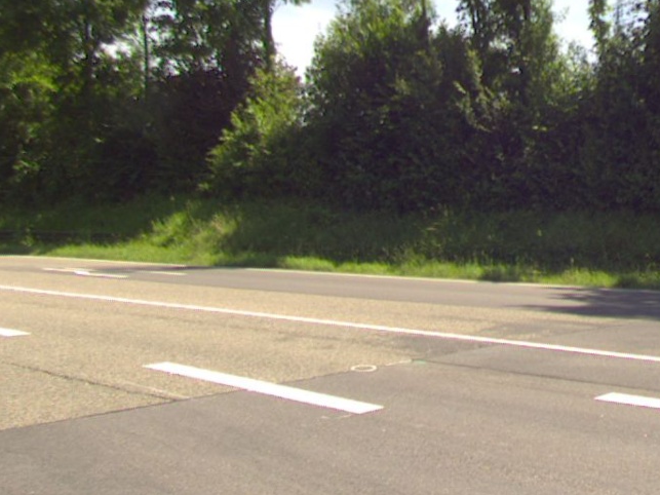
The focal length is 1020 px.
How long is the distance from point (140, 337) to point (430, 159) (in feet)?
53.7

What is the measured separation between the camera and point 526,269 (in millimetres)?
19914

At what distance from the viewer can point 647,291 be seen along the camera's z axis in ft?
56.8

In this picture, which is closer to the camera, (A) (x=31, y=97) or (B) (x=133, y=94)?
(B) (x=133, y=94)

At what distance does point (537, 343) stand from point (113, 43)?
35.3 metres

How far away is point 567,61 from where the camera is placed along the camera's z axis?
26864mm

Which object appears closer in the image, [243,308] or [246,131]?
[243,308]

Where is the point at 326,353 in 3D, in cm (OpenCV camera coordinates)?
(0, 97, 990)

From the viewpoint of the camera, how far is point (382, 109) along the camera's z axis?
29090 millimetres

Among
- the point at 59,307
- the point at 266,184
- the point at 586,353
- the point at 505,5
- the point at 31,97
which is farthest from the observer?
the point at 31,97

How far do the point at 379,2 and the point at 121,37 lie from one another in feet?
49.1

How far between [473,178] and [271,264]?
5.44m

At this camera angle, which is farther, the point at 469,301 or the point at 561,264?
the point at 561,264

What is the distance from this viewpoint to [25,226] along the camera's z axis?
38.9m

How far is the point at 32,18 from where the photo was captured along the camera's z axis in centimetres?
3915

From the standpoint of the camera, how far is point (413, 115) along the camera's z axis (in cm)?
2759

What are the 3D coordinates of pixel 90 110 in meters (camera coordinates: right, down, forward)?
(-8.79, -5.06, 40.60)

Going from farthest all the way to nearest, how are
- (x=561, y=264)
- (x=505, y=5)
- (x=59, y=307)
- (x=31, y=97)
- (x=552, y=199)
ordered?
(x=31, y=97)
(x=505, y=5)
(x=552, y=199)
(x=561, y=264)
(x=59, y=307)

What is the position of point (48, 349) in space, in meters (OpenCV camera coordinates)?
(-2.73, 0.98, 10.94)

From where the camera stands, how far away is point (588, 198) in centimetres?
2310

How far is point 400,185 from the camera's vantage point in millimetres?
27797

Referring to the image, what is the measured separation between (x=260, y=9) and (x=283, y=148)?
248 inches

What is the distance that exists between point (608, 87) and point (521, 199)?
11.2 feet
